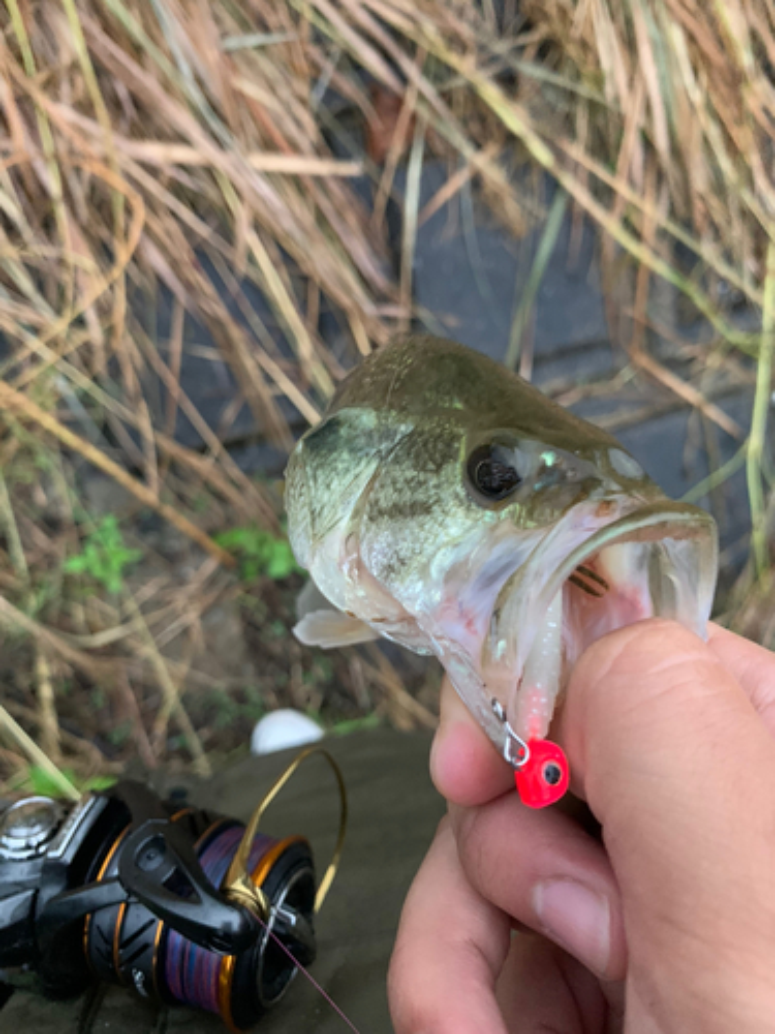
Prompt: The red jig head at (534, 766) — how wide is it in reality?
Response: roughly 0.9 cm

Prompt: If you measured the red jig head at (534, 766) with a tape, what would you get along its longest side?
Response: roughly 1.9 cm

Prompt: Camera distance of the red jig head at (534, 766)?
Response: roughly 14.5 cm

